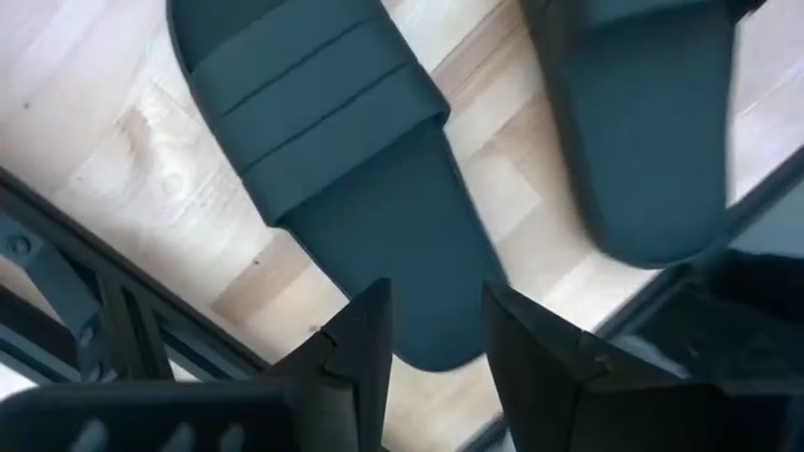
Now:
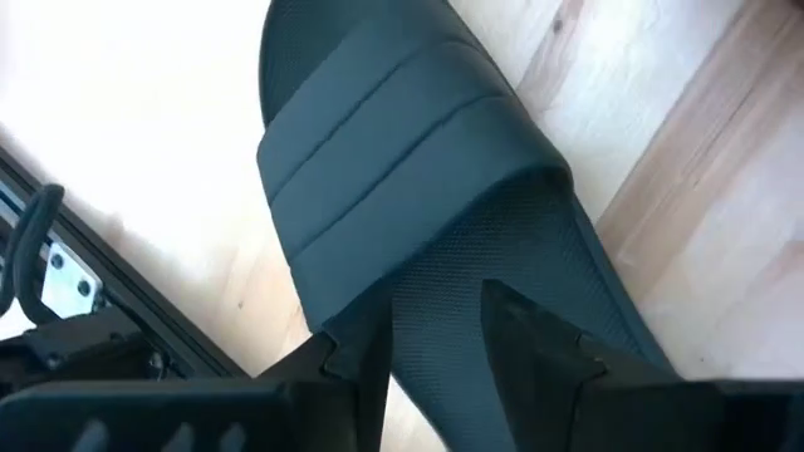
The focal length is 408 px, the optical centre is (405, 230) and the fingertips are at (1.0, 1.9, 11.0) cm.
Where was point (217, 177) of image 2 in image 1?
out of view
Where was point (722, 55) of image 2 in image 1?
[483, 27]
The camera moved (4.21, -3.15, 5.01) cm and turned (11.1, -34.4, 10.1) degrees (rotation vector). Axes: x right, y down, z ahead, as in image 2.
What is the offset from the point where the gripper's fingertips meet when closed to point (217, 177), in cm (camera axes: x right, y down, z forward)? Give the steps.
In image 1: out of view, so can't triangulate
Estimated depth ≈ 22.2 cm
Right of the camera = (x - centre x) × depth / focal length = (217 - 405) × 22.2 / 408 = -10.2 cm
Down from the camera = (y - centre y) × depth / focal length = (177 - 230) × 22.2 / 408 = -2.9 cm
From the fingertips = (right, down, depth) - fingertips = (-10.2, -2.9, 22.2) - (1.0, 1.9, 11.0) = (-11.2, -4.8, 11.2) cm
Is that point where the fingertips would close? no
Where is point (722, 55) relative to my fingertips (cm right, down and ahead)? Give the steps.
In image 1: (483, 27)
Lens distortion: small, but the point shifts too little to triangulate reliably
Estimated depth ≈ 12.2 cm
Right of the camera ≈ 9.7 cm
Down from the camera ≈ -5.3 cm
From the fingertips = (right, down, depth) - fingertips = (9.7, -5.3, 12.2) - (1.0, 1.9, 11.0) = (8.7, -7.2, 1.2) cm
Is that point where the fingertips would close? no
